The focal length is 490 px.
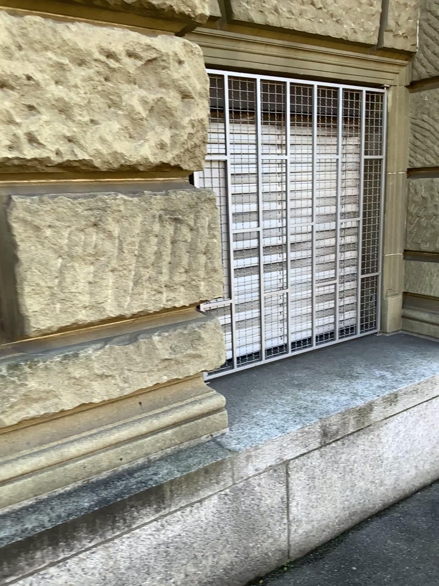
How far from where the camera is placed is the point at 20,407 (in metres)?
1.49

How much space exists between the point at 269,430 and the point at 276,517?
1.27 feet

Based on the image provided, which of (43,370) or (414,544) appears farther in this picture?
(414,544)

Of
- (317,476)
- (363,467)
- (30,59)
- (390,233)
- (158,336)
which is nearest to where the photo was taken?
(30,59)

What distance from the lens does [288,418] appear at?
2.10 metres

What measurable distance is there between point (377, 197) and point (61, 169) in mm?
2151

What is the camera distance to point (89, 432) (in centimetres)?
169

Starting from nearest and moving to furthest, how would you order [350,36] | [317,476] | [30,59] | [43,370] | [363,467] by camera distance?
[30,59], [43,370], [317,476], [363,467], [350,36]

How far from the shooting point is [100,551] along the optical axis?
161cm

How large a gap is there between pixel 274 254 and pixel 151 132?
1336 millimetres

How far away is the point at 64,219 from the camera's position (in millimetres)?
1510

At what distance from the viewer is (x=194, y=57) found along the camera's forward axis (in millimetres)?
1725

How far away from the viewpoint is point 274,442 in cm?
197

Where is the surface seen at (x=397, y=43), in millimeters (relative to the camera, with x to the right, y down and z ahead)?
(1029, -1394, 2785)

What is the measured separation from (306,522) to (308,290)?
4.44 ft

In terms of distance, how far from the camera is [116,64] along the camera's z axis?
154 cm

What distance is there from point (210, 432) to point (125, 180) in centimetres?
103

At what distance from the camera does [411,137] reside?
2.98 meters

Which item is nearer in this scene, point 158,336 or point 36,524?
point 36,524

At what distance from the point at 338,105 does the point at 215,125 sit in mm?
902

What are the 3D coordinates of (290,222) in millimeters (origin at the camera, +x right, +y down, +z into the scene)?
(420, -377, 2836)

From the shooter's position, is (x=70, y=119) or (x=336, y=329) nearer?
(x=70, y=119)

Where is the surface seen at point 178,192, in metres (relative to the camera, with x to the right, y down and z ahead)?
(-0.14, -0.34, 1.75)
